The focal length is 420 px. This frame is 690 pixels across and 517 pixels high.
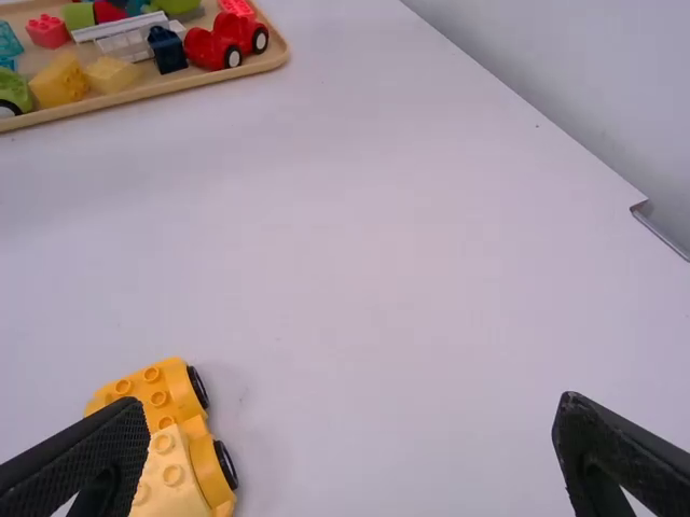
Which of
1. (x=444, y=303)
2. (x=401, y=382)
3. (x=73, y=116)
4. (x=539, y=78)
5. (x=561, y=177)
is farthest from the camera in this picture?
(x=539, y=78)

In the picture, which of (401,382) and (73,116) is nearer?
(401,382)

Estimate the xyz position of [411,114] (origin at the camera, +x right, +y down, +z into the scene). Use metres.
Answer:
(0.067, -0.153, 0.434)

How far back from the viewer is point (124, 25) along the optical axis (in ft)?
1.469

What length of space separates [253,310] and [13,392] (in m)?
0.151

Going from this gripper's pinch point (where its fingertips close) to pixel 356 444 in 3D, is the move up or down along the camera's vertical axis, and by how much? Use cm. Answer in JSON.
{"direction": "down", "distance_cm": 6.9}

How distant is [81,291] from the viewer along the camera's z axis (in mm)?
299

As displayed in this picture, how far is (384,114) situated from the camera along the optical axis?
43.3 centimetres

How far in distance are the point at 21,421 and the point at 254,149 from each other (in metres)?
0.271

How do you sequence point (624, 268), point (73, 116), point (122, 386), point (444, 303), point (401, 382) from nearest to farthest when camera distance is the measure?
point (122, 386), point (401, 382), point (444, 303), point (624, 268), point (73, 116)

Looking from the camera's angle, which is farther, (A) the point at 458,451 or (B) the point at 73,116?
(B) the point at 73,116

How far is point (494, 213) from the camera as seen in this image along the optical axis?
1.159 feet

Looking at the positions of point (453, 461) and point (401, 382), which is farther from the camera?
point (401, 382)

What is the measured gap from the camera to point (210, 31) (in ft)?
1.553

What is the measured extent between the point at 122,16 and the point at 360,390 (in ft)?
1.720

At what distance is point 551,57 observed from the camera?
43.8 cm

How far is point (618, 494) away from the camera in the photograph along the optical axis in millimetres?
80

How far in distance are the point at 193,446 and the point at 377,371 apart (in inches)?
4.54

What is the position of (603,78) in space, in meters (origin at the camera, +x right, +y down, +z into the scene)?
(0.243, -0.176, 0.396)

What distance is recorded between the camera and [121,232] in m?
0.333

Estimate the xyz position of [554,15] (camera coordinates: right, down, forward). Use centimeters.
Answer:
(20.9, -24.9, 42.0)

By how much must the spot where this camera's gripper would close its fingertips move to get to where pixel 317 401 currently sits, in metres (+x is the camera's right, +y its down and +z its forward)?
(-0.018, 0.049, 0.162)

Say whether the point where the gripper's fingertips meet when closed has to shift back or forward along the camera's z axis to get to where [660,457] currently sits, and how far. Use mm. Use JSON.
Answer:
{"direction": "back", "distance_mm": 31}

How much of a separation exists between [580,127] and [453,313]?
0.279 metres

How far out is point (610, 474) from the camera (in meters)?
0.074

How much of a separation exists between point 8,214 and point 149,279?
0.145 metres

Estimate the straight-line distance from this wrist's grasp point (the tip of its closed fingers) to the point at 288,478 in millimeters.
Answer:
163
